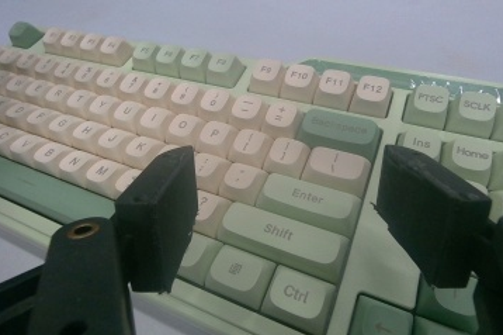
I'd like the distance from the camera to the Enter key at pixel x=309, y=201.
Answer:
12.4 cm
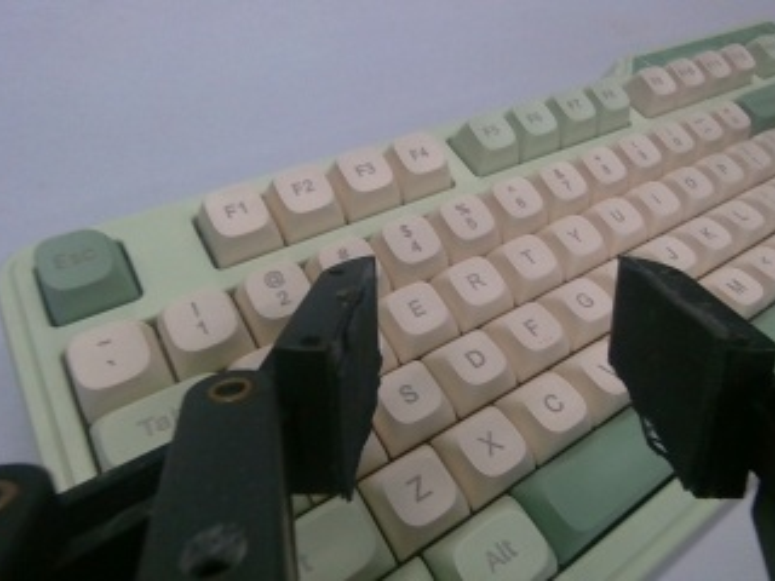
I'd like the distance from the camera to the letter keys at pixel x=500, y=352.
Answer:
12.9 cm
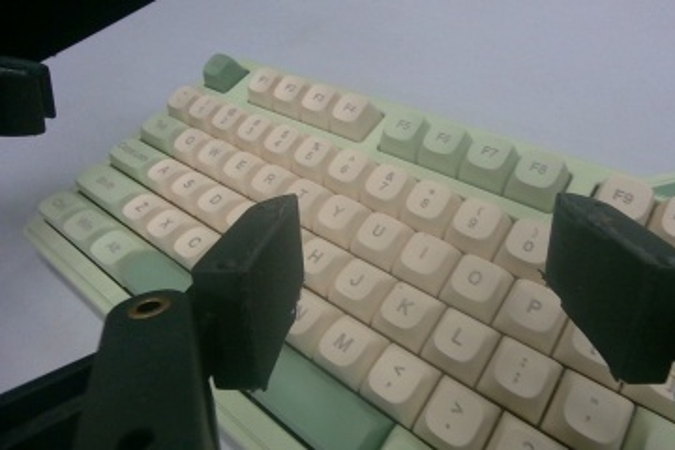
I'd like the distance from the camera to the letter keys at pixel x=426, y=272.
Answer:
13.1 cm
